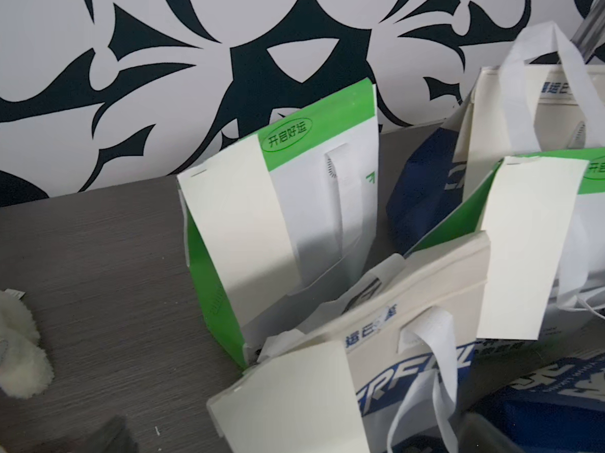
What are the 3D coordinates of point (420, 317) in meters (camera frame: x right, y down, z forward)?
(0.075, 0.055, 0.220)

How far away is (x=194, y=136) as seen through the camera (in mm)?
567

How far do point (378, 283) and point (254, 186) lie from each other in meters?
0.12

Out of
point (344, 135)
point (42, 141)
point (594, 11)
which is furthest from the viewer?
point (594, 11)

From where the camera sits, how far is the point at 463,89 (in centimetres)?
73.0

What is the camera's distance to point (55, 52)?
41.4cm

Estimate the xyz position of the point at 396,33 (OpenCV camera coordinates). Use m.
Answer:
(0.153, -0.296, 0.586)

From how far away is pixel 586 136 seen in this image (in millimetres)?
316

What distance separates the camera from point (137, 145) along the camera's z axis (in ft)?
1.77

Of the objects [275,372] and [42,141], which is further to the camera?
[42,141]

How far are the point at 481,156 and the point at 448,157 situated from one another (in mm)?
50

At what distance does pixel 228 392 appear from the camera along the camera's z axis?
151 mm

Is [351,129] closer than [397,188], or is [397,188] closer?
[351,129]

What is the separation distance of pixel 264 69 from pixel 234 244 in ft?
1.19

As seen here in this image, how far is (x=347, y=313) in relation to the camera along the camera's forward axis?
18.3cm

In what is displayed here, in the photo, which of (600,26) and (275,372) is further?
(600,26)

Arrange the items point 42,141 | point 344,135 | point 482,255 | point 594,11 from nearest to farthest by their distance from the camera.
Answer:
point 482,255
point 344,135
point 42,141
point 594,11

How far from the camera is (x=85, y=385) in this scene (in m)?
0.38

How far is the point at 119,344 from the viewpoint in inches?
16.14

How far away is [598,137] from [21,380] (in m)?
0.60

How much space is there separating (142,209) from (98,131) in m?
0.12

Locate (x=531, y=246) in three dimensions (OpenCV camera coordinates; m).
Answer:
(0.173, 0.015, 0.266)

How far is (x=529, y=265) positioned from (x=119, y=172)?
1.871ft
